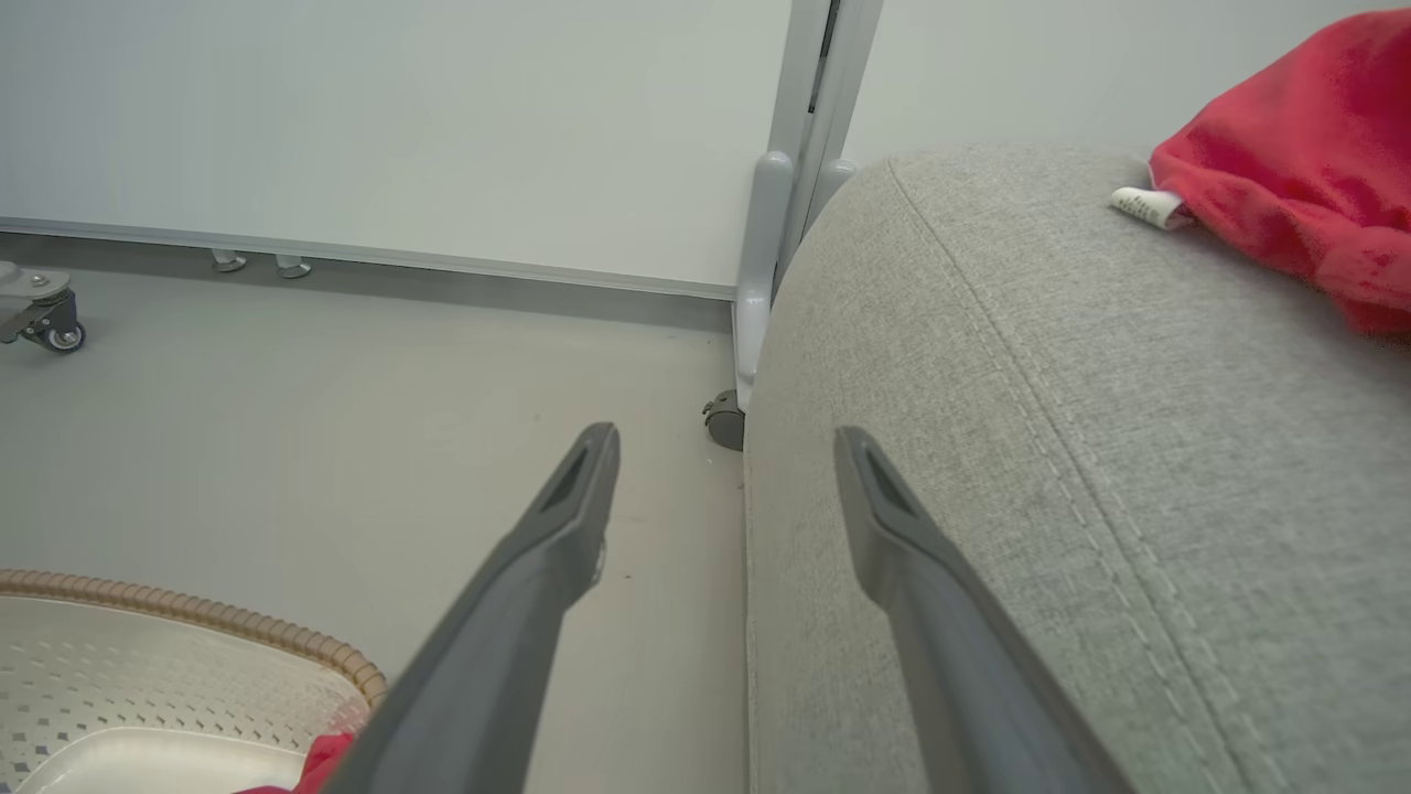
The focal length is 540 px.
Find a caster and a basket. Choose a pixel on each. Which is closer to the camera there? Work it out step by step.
Caster: pixel (722, 411), depth ≈ 53.3 cm
Basket: pixel (173, 690), depth ≈ 29.1 cm
Comparison: 29.1 < 53.3
Closer to the camera: basket
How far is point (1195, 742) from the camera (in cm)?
8.5
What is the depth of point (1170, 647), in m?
0.095
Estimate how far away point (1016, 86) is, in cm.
49.5
